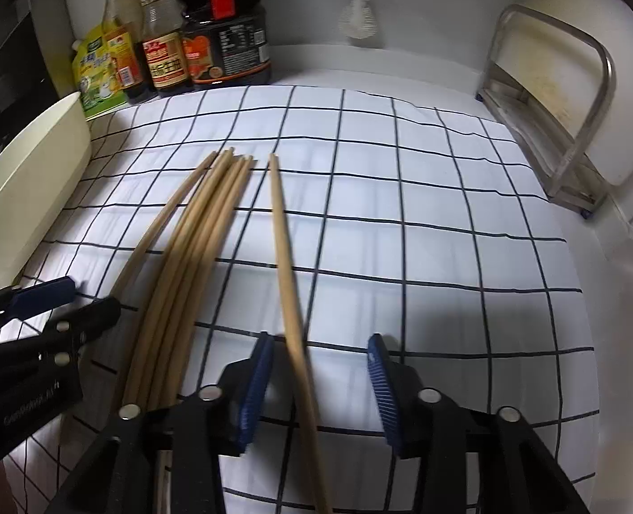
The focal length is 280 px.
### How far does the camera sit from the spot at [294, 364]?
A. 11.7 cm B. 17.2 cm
A

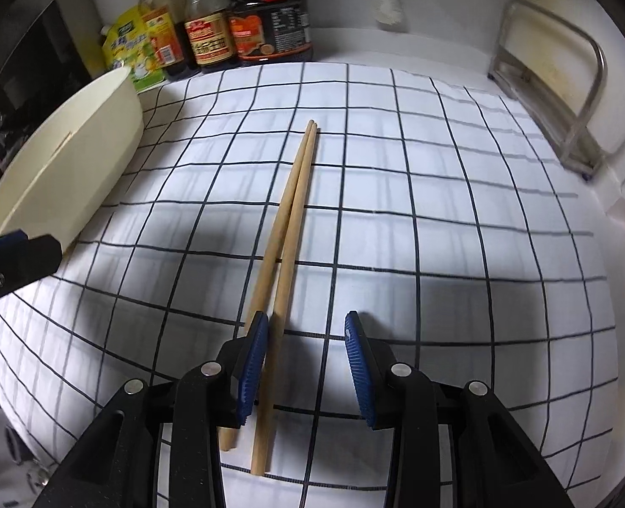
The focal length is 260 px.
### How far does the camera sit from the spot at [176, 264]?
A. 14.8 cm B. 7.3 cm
A

